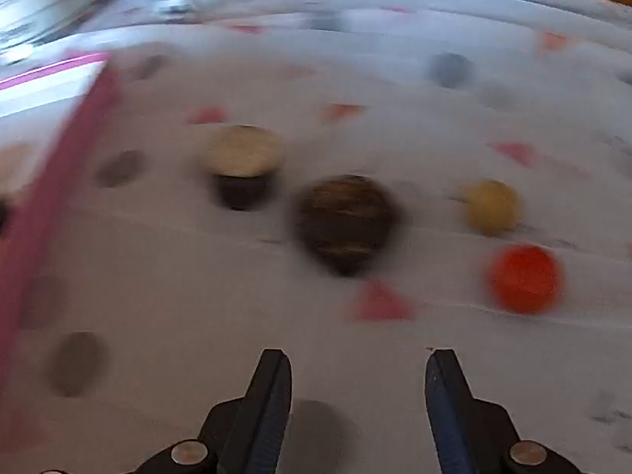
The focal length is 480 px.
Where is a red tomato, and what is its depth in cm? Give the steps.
Position in the image: (524, 277)
Opposite edges: (525, 245), (525, 313)
Span in the image = 313 - 245 = 68 px
Physical span ~ 2.7 cm
Distance = focal length * physical span / span in the image = 480 * 2.7 / 68 = 19.1 cm
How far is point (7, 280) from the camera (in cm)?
17.0
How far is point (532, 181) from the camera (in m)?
0.239
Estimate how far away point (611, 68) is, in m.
0.281
